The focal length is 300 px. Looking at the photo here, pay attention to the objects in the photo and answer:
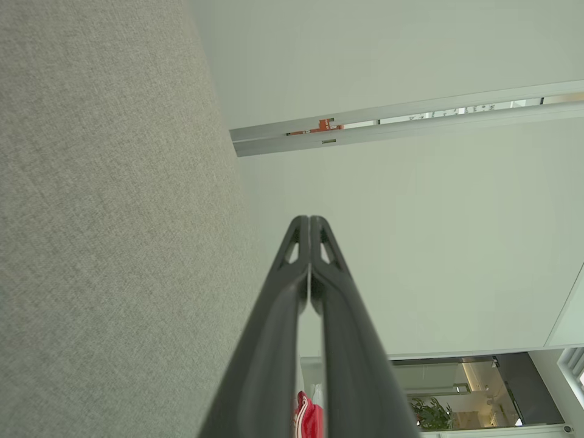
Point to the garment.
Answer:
(306, 420)

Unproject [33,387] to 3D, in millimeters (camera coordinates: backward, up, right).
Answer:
(-139, -80, -122)

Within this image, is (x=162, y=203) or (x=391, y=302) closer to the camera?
(x=162, y=203)

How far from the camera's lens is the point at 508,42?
56.6 centimetres

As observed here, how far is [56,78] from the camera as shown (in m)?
0.157

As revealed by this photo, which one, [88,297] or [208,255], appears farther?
[208,255]

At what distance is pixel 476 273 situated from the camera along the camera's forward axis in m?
0.926

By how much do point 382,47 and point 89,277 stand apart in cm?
65.6

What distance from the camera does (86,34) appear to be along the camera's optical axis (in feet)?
0.581

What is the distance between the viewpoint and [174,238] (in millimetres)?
249

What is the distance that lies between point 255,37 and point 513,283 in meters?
1.034

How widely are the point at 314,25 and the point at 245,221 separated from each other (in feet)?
1.479

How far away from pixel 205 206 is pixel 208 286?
80 mm

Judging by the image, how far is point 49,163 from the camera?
0.498 ft

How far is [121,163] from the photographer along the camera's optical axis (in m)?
0.198

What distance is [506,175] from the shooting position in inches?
28.67

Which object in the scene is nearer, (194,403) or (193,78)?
(194,403)

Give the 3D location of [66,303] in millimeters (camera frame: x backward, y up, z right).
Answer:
(-156, -45, -118)
